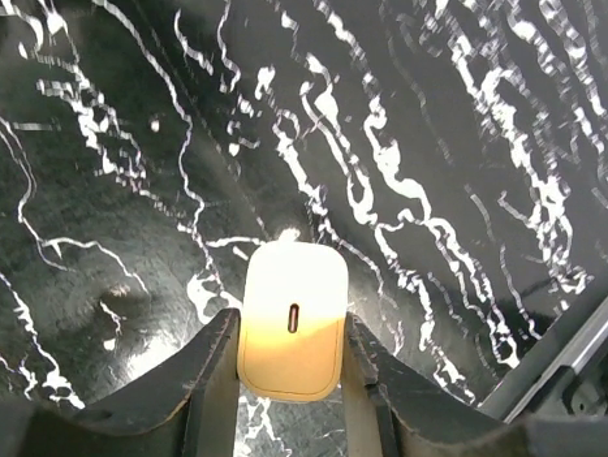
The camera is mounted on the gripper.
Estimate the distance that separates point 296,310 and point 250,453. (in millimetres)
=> 196 millimetres
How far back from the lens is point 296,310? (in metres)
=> 0.134 metres
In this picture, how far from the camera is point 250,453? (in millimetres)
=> 293 millimetres
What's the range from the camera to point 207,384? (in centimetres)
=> 8.9 centimetres
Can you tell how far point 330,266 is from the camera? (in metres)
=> 0.137 metres
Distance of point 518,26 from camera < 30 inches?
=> Yes
